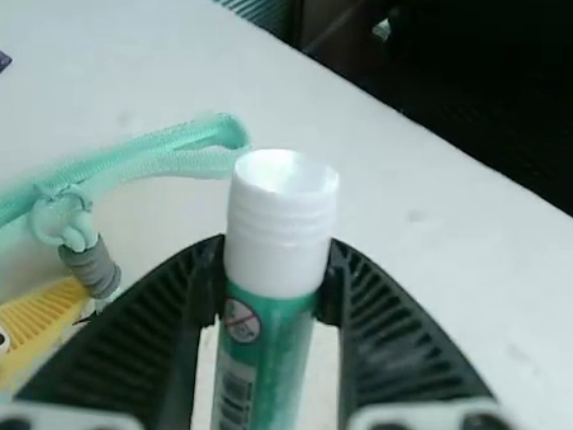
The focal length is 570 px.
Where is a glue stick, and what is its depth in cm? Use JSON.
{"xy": [282, 209], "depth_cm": 11.6}
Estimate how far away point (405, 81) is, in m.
0.889
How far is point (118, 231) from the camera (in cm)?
44.8
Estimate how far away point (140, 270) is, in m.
0.429
